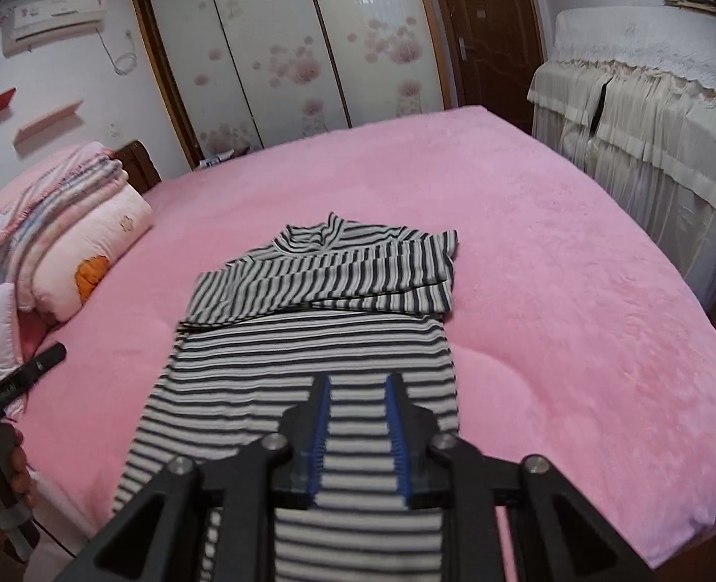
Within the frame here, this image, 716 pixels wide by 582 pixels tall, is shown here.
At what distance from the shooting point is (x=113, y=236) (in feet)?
2.75

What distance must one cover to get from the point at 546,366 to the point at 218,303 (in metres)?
0.49

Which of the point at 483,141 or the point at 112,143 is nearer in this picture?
the point at 483,141

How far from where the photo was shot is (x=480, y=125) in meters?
0.99

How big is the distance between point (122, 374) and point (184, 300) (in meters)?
0.20

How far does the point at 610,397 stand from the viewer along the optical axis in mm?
223

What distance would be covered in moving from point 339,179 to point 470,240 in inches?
19.33

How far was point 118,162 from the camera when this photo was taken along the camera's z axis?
84.1cm

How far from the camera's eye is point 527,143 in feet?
2.45

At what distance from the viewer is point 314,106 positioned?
1.91 meters

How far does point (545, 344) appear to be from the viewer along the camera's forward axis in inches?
11.75

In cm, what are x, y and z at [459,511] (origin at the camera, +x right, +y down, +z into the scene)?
(2.1, 4.5, 4.9)

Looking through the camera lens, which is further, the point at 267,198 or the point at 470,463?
the point at 267,198

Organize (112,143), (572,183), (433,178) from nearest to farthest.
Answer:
(572,183)
(433,178)
(112,143)

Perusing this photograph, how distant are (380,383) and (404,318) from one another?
94mm

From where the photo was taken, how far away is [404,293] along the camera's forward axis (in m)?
0.41

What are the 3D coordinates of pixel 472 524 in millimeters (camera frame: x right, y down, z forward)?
(23, 46, 46)

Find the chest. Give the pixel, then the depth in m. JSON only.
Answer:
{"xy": [335, 280], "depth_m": 0.462}
